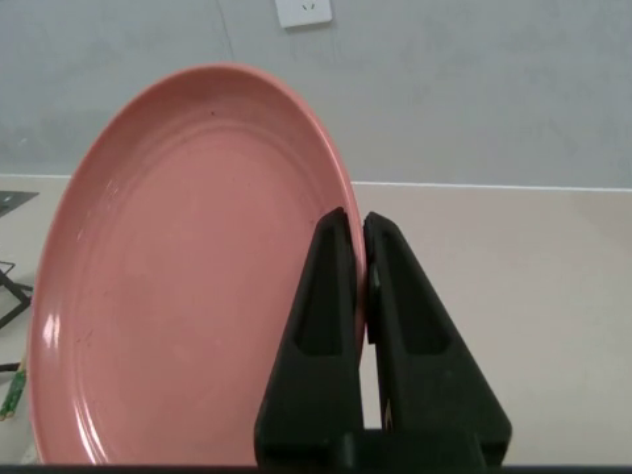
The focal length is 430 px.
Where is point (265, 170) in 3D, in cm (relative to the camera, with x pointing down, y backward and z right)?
(-2.3, -14.8, -1.8)

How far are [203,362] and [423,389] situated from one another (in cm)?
10.5

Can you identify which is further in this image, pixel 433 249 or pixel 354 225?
pixel 433 249

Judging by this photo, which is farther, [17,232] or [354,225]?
[17,232]

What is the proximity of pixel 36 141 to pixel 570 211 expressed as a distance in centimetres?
116.7

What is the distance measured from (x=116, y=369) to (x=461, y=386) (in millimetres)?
151

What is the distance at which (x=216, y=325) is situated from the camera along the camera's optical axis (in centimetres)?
15.4

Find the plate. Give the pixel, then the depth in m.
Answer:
[183, 263], 0.166 m

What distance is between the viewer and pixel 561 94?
1.803ft

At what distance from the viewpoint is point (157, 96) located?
161 millimetres

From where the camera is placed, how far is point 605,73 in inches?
20.34

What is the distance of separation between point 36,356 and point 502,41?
0.59 metres

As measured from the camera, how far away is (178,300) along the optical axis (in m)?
0.17

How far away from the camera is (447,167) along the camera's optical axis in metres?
0.68

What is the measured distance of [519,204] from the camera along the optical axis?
606mm

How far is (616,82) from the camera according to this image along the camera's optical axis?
0.52m

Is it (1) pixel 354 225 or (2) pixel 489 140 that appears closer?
(1) pixel 354 225

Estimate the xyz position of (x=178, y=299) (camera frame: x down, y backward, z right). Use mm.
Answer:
(24, -166, -53)
